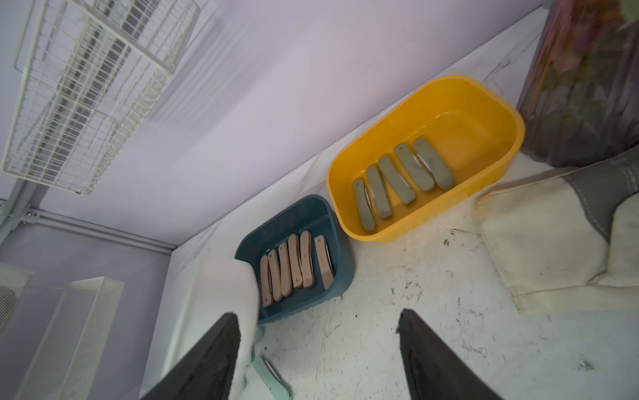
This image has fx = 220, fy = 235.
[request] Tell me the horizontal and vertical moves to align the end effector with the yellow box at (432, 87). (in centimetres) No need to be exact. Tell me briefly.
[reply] Adjust 17 centimetres to the right and 7 centimetres up.
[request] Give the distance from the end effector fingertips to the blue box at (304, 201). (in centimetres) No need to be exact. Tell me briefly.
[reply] 33 centimetres away.
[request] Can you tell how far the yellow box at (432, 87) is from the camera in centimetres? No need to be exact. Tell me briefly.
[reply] About 33 centimetres from the camera.
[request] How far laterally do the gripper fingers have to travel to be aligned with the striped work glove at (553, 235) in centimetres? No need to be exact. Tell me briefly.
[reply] Around 24 centimetres to the right.
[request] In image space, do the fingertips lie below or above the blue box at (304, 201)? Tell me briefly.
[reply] The fingertips appear below the blue box at (304, 201) in the frame.
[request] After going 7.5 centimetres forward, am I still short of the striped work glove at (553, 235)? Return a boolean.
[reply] True
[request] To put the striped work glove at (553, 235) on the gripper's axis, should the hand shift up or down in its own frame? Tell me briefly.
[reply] Go down.
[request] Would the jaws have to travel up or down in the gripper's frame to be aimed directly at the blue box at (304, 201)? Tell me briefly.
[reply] You'd move down.
